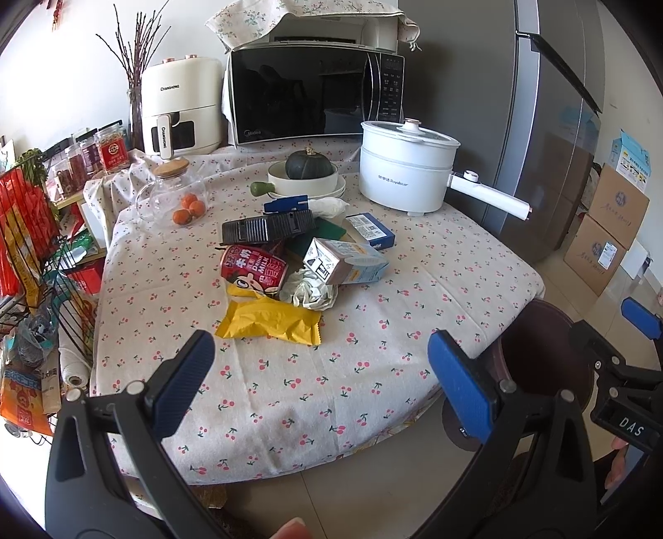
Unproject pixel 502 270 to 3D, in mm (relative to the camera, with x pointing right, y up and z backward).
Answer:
(342, -18, -390)

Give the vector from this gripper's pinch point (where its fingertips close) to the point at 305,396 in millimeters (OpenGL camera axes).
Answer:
(-15, -100, -97)

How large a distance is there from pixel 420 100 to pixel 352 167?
1.260ft

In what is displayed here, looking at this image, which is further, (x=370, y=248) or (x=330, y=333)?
(x=370, y=248)

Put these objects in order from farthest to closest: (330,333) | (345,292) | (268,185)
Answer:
(268,185) > (345,292) > (330,333)

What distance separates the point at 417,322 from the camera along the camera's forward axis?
30.2cm

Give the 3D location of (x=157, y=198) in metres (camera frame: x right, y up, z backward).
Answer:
(-0.343, 0.131, -0.447)

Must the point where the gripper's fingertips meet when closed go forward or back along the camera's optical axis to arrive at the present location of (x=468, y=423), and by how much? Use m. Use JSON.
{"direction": "back", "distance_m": 0.064}

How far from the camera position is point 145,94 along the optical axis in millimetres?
452

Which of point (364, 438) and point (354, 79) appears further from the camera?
point (354, 79)

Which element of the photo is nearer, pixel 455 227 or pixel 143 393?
pixel 143 393

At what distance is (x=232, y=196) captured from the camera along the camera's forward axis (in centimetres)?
58.5

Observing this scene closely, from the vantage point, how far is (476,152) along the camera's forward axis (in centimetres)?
57.3

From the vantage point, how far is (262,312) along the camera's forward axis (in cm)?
29.2

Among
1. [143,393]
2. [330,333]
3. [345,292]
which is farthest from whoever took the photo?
[345,292]

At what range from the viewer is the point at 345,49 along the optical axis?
45.5cm

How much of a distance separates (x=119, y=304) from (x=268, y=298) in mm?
259

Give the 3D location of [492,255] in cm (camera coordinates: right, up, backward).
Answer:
(34.5, 1.0, -42.6)

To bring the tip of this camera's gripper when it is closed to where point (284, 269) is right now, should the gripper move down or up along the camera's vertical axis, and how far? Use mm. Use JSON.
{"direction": "up", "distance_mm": 24}

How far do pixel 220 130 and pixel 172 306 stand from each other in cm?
53.6

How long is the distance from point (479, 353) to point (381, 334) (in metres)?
0.141

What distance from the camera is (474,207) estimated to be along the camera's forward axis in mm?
638

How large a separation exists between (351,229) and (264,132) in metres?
0.331

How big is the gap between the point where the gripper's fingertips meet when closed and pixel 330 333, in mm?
182

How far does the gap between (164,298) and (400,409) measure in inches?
14.03

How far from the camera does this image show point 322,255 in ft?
0.935

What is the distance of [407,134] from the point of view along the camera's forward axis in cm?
43.0
